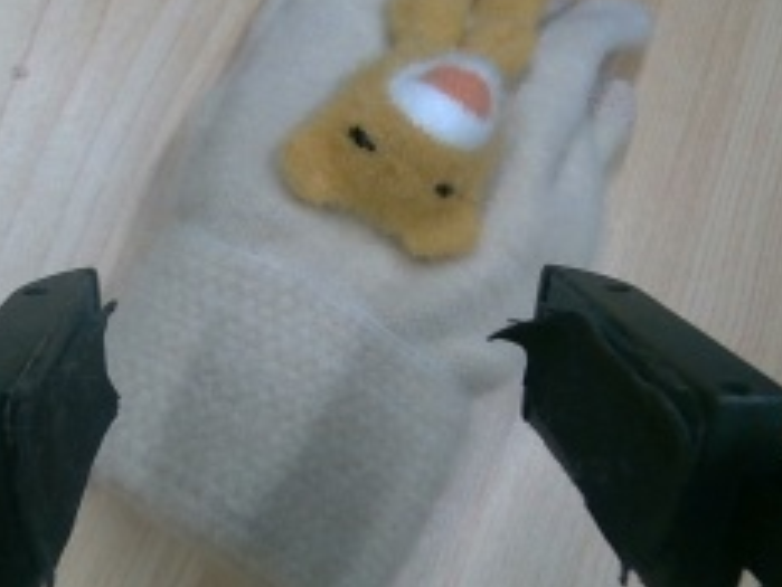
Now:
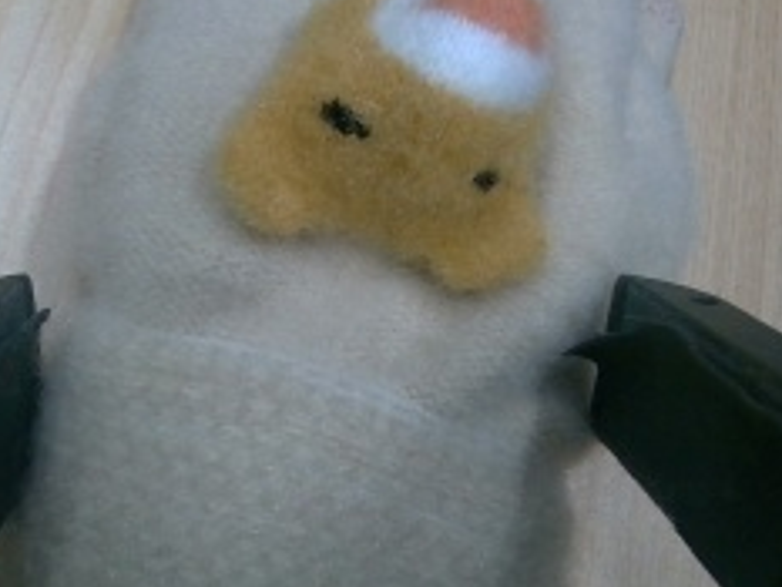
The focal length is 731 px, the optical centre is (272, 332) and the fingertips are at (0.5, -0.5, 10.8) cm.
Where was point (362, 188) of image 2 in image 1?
[366, 182]
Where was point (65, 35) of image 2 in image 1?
[188, 53]
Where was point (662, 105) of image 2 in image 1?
[591, 171]
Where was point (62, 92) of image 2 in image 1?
[181, 93]
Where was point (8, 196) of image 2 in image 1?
[133, 159]
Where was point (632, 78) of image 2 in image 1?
[571, 148]
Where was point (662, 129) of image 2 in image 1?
[587, 185]
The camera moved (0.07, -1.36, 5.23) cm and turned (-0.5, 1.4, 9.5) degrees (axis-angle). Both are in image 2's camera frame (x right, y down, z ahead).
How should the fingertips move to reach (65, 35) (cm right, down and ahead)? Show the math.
Same point in image 1: (188, 53)
Lens distortion: small
With the camera's turn undone = (188, 53) rotated by (0.5, -1.4, -9.5) degrees = (124, 64)
Parallax in x = 124 - 65 = 59 px
Pixels from centre = 124 - 272 = -148 px
Depth = (focal length · move right - pixels from centre · move ahead) / parallax = (731 · 0.07 - (-148) · 5.23) / 59 = (51.17 - (-774.04)) / 59 = 825.21 / 59 = 14.0 cm
Right of the camera = (x - centre x) · depth / focal length = (65 - 272) · 14.0 / 731 = -4.0 cm
Down from the camera = (y - centre y) · depth / focal length = (35 - 332) · 14.0 / 731 = -5.7 cm
Offset = (right, down, depth) - fingertips = (-4.0, -5.7, 14.0) - (0.5, -0.5, 10.8) = (-4.5, -5.2, 3.2) cm
Between the fingers? no
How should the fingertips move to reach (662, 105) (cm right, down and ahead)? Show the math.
Same point in image 1: (591, 171)
Lens distortion: small
With the camera's turn undone = (591, 171) rotated by (0.5, -1.4, -9.5) degrees = (540, 117)
Parallax in x = 540 - 662 = -122 px
Pixels from centre = 540 - 272 = 268 px
Depth = (focal length · move right - pixels from centre · move ahead) / parallax = (731 · 0.07 - 268 · 5.23) / (-122) = (51.17 - 1401.64) / (-122) = -1350.47 / (-122) = 11.1 cm
Right of the camera = (x - centre x) · depth / focal length = (662 - 272) · 11.1 / 731 = 5.9 cm
Down from the camera = (y - centre y) · depth / focal length = (105 - 332) · 11.1 / 731 = -3.4 cm
Offset = (right, down, depth) - fingertips = (5.9, -3.4, 11.1) - (0.5, -0.5, 10.8) = (5.4, -2.9, 0.3) cm
Between the fingers? no
